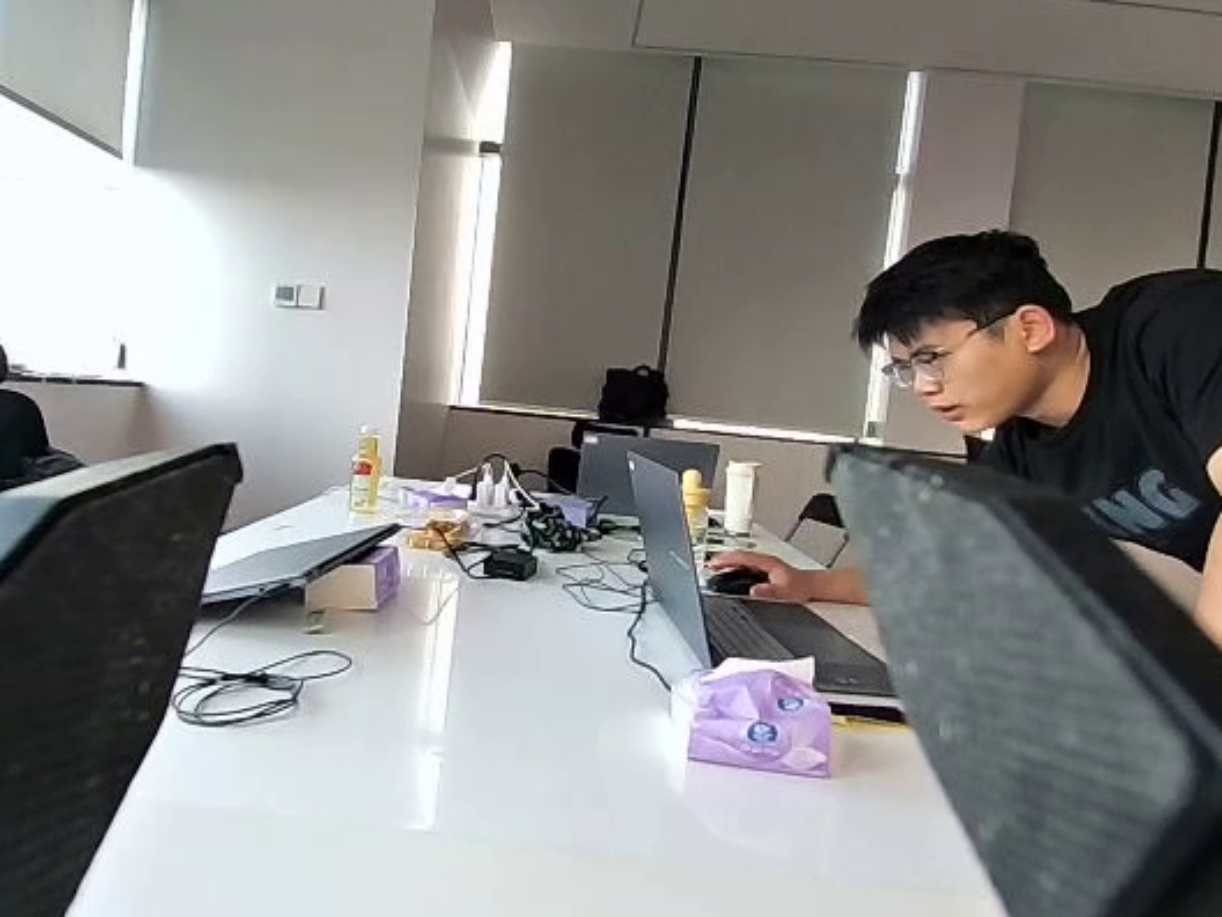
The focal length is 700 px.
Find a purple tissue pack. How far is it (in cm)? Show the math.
Pixel: (762, 719)
Edges: (676, 717), (829, 717)
Span in pixels = 829 − 676 = 153 px
Physical span ≈ 12.6 cm
Distance from the camera = focal length × physical span ÷ span in pixels = 700 × 12.6 ÷ 153 = 57.6 cm
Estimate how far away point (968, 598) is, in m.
0.070
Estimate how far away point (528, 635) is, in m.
0.854
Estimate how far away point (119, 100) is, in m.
2.181
